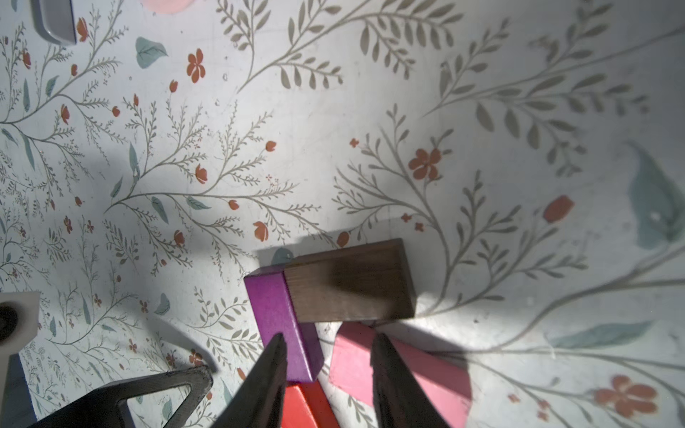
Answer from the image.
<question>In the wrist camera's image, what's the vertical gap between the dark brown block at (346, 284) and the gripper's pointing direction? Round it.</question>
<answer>1 cm up</answer>
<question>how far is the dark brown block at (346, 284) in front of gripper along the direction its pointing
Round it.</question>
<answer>2 cm</answer>
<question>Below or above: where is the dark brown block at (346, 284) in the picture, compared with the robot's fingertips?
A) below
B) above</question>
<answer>B)</answer>
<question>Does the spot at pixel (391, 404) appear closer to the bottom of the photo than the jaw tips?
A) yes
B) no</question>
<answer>A)</answer>
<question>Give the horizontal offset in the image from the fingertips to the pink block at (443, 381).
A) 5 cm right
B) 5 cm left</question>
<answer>A)</answer>
